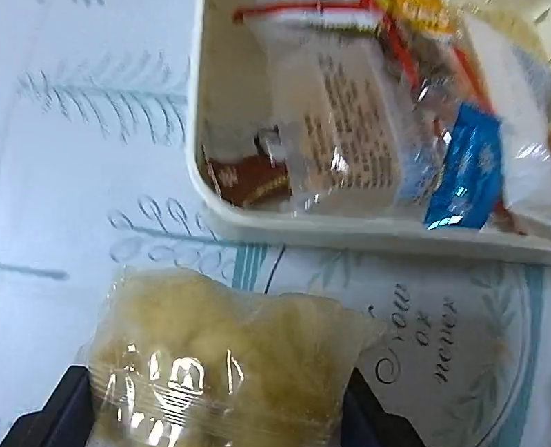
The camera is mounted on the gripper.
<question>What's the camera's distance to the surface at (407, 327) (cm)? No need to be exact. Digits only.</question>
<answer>24</answer>
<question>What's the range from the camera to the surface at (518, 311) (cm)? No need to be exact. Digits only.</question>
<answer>26</answer>
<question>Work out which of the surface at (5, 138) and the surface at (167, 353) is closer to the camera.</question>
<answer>surface at (167, 353)</answer>
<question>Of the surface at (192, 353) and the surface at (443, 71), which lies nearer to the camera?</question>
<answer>surface at (192, 353)</answer>
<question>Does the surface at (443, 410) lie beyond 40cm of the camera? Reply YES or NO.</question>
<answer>NO</answer>
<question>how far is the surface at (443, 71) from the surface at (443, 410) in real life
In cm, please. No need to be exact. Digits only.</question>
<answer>20</answer>
